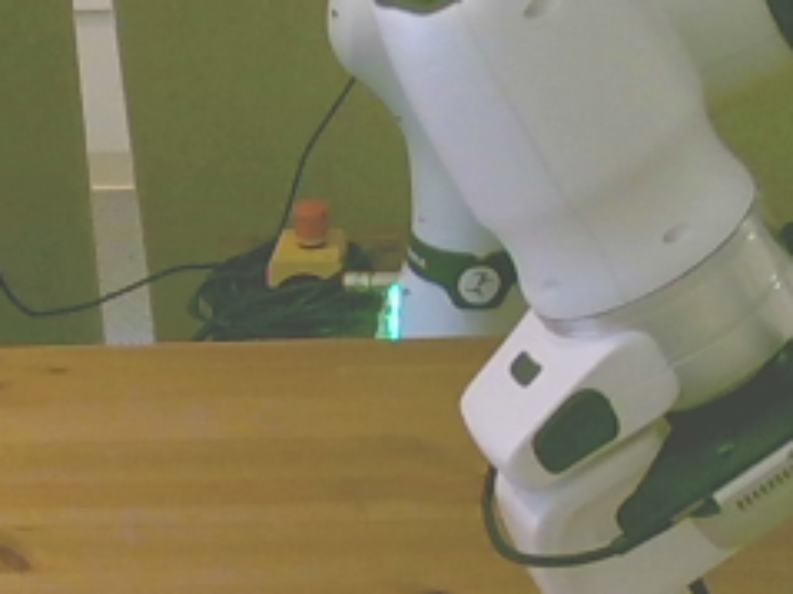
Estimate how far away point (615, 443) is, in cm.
45.5
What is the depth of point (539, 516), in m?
0.472
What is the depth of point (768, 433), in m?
0.482
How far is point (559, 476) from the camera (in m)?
0.458
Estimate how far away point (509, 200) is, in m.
0.422
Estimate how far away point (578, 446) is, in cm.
45.5
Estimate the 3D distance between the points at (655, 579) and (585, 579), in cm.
2.8
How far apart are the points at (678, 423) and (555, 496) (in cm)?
5.2
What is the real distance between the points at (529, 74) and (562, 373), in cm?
11.1
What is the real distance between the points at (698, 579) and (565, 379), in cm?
11.2
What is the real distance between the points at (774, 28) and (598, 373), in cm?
13.3
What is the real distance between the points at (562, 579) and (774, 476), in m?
0.089
